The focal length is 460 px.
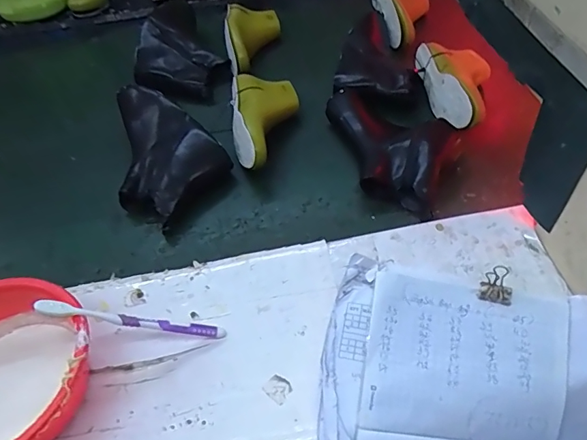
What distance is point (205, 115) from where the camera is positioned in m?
0.848

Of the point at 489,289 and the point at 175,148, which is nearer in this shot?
the point at 489,289

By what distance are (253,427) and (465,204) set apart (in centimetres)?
40.5

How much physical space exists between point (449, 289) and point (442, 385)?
0.097 metres

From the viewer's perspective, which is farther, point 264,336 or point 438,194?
point 438,194

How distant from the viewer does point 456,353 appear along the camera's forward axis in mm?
456

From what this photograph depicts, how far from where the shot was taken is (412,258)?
560 millimetres

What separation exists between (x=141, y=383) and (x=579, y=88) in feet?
1.770

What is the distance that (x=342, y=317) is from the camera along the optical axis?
48.4 centimetres

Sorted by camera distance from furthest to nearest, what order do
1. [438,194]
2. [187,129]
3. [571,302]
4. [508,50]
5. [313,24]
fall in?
[313,24]
[187,129]
[438,194]
[508,50]
[571,302]

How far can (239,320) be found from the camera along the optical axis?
532 millimetres

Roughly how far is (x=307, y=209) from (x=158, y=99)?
0.303m

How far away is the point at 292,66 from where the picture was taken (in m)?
0.972

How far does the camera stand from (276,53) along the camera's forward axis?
3.146 ft

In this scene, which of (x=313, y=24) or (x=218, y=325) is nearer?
(x=218, y=325)

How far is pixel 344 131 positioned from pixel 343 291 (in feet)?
1.108

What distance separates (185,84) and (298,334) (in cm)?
55.9

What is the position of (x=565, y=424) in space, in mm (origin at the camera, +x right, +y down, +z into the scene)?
(278, 210, 448)

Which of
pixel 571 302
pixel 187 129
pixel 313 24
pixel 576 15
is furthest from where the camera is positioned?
pixel 313 24

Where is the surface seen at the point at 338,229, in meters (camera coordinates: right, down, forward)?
(0.065, 0.013, 0.651)

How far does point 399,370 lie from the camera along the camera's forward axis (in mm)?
451

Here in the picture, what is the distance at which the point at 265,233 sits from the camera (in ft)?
2.139

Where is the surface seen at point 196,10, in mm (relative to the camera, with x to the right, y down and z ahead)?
(-224, -484, 1080)
